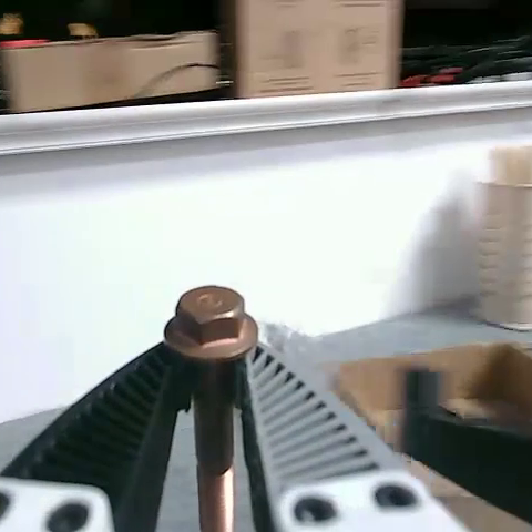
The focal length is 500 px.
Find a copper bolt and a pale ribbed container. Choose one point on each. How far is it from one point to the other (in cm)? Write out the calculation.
Copper bolt: at (213, 334), depth ~ 11.6 cm
Pale ribbed container: at (525, 249), depth ~ 52.9 cm
Gap across the image ~ 32.9 cm
Depth gap = 52.9 - 11.6 = 41.3 cm
Total distance = sqrt(gap across the image**2 + depth gap**2) = sqrt(32.9**2 + 41.3**2) = 52.8 cm
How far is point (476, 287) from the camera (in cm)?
67.2
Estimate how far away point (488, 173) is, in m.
0.645
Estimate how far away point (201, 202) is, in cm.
49.8
